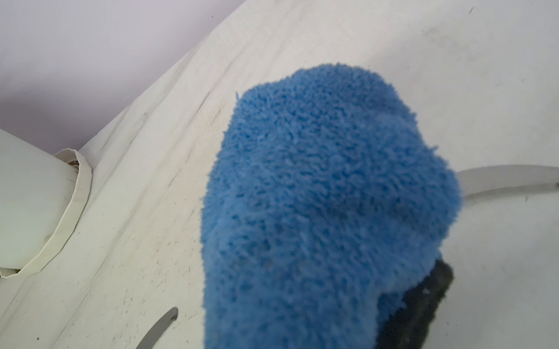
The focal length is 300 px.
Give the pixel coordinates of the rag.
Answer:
[317, 228]

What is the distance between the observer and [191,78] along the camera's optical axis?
14.71 inches

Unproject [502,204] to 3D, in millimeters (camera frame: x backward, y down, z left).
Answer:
(-159, 15, -119)

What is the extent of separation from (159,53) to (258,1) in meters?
0.16

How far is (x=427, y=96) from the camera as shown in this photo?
0.676ft

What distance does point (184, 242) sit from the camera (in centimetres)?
26.2

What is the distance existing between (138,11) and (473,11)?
14.62 inches

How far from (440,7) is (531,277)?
0.627 ft

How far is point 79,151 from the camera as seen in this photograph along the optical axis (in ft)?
1.47

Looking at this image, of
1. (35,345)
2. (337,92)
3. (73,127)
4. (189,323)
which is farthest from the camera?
(73,127)

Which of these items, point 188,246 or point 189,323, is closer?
point 189,323

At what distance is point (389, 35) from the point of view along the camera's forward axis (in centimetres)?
24.5

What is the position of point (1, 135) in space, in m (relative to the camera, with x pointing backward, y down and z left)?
(-0.324, -0.041, 0.309)

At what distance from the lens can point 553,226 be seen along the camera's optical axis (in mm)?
146

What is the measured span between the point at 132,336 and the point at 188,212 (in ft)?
0.34

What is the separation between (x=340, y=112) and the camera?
8.1 centimetres

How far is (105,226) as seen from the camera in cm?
33.4

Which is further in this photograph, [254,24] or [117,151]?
[117,151]
